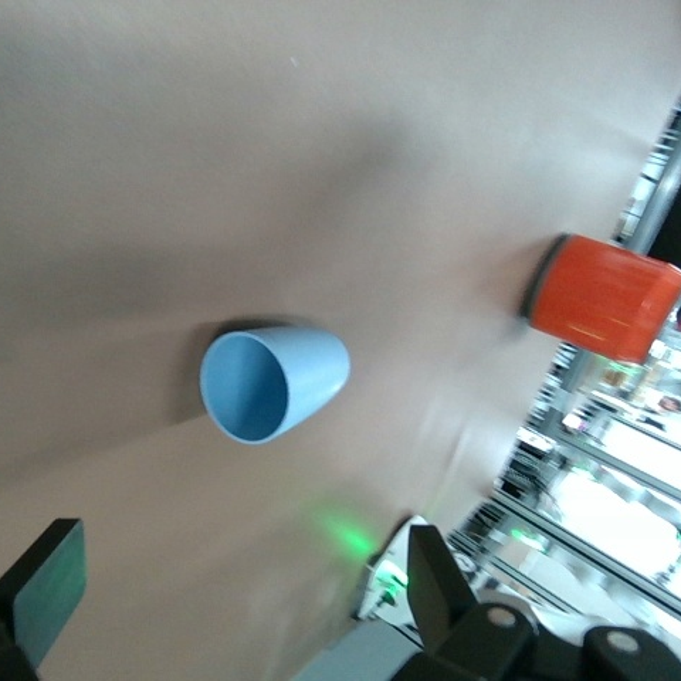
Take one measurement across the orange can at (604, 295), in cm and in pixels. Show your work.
Real size ≈ 17.4 cm
Edge pixels: (583, 346), (624, 248)
Size in the image = √((624 − 583)² + (346 − 248)²) = 106 px
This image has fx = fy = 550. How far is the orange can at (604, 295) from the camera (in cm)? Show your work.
Distance from the camera = focal length × real size ÷ size in the image = 550 × 17.4 ÷ 106 = 90.3 cm
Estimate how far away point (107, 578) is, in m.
0.41
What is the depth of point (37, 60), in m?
0.23
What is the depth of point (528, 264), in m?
0.90
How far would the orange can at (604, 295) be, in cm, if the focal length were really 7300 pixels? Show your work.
Distance from the camera = focal length × real size ÷ size in the image = 7300 × 17.4 ÷ 106 = 1198.3 cm
